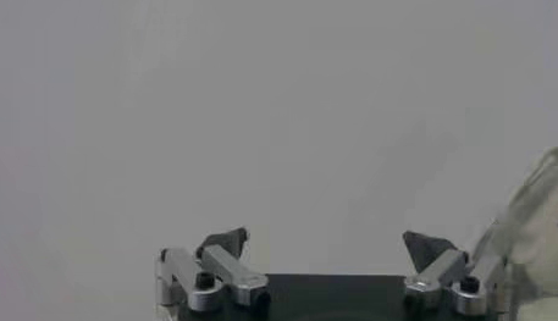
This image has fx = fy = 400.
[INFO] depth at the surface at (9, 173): 68 centimeters.
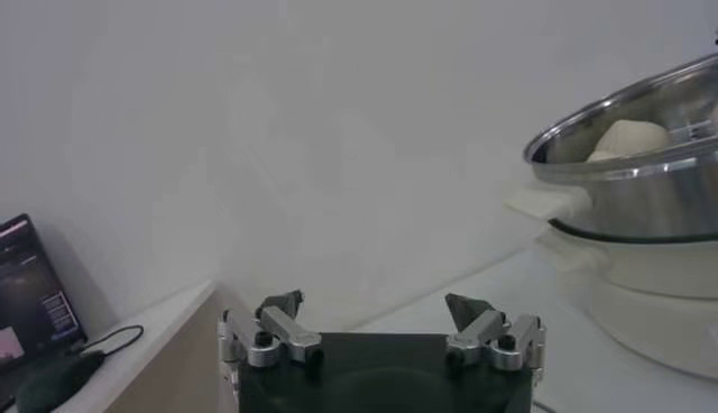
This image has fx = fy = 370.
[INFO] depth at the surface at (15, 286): 65 centimeters.
